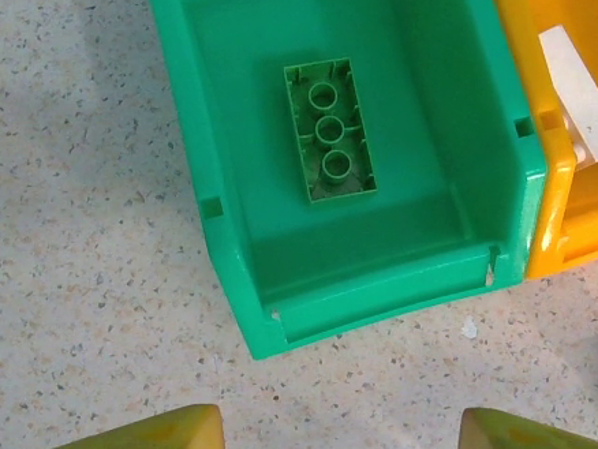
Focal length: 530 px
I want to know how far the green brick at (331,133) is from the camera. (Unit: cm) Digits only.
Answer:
24.6
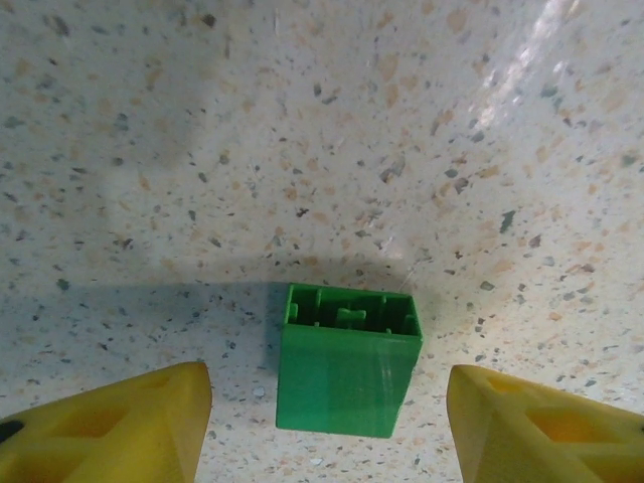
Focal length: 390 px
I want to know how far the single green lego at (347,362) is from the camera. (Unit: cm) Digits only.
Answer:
9.0
